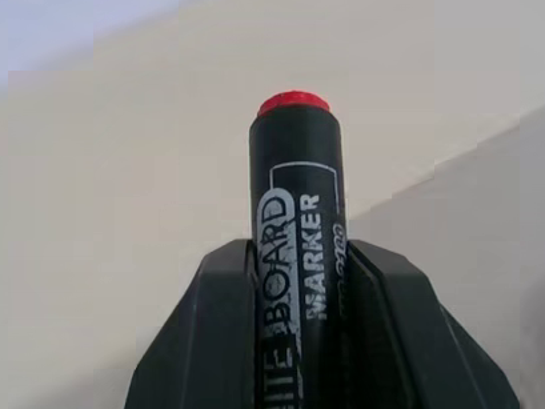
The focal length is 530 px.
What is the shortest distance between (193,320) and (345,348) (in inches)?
1.04

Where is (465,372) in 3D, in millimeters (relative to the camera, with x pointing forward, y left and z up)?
(62, -23, -20)

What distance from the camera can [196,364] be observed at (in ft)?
0.200

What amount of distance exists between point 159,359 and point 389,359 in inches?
1.12

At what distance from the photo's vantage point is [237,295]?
0.232 ft

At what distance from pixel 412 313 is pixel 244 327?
0.85 inches

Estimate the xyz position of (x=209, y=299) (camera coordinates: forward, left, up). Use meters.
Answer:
(0.070, 0.008, -0.013)

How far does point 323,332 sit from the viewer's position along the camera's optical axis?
3.12 inches

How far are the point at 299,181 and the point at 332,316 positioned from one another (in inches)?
0.92

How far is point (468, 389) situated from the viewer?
0.060 meters

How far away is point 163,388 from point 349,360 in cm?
3.1

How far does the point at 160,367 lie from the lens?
6.3 cm

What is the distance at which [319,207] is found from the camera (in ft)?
0.290

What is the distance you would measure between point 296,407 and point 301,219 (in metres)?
0.029

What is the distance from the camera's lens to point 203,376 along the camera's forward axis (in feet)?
0.196

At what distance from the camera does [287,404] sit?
74 mm

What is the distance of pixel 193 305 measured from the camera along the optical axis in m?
0.069

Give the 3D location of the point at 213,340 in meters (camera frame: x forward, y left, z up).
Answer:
(0.063, 0.007, -0.017)
